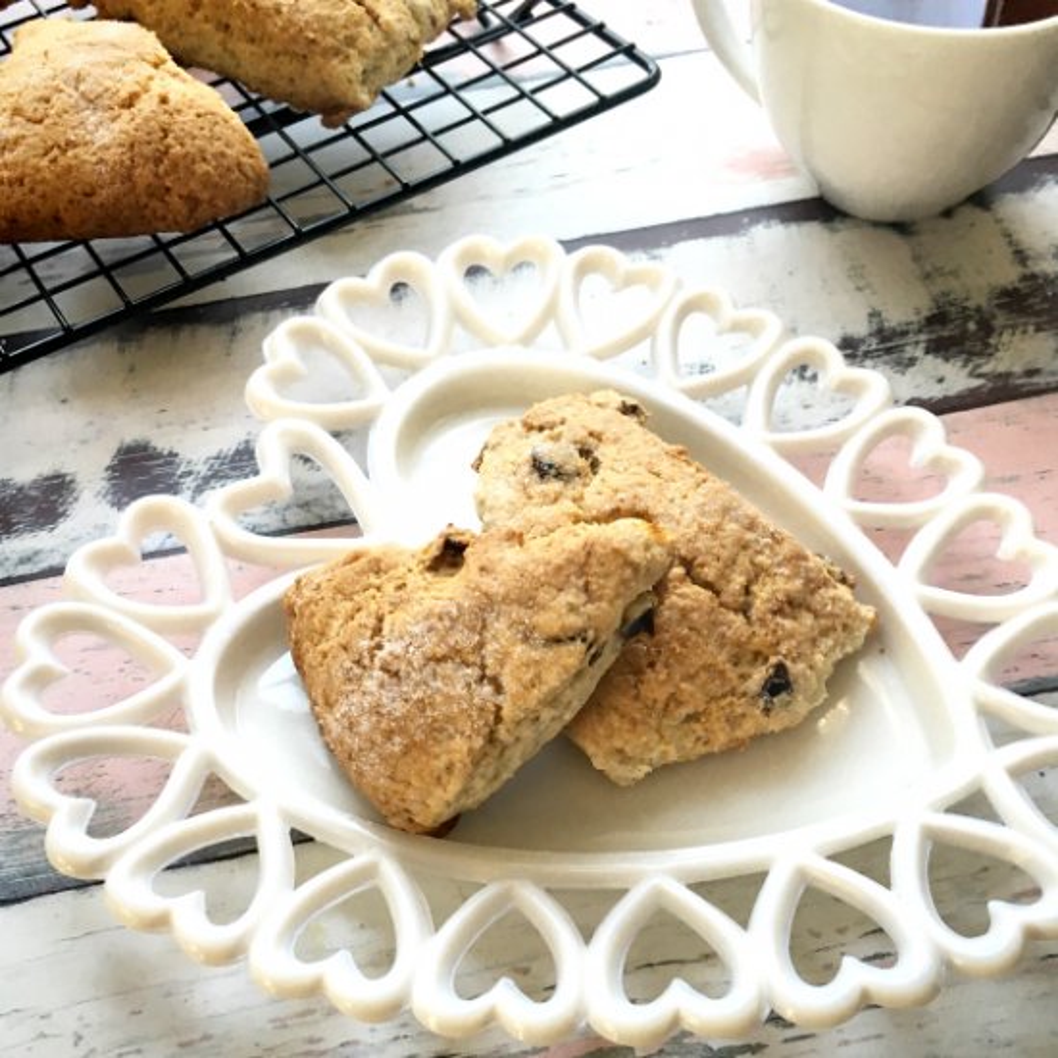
Q1. Please tell me the depth of the heart-shaped cutout @ [83, 808] as seen from the camera.
A1. Approximately 39.6 centimetres.

Q2. Please tell me the depth of the spot at [843, 881] as seen from the camera.
A2. Approximately 39.1 centimetres.

Q3. Please tell me the depth of the triangular scone wedge @ [708, 595] as seen from the camera.
A3. Approximately 42.9 centimetres.

Q4. Please tell me the depth of the spot at [277, 747] as seen from the camera.
A4. Approximately 42.1 centimetres.

Q5. Please tell me the depth of the spot at [720, 755] as seen from the camera.
A5. Approximately 42.7 centimetres.

Q6. Please tell me the depth of the spot at [826, 597] as seen from the camera.
A6. Approximately 43.6 centimetres.

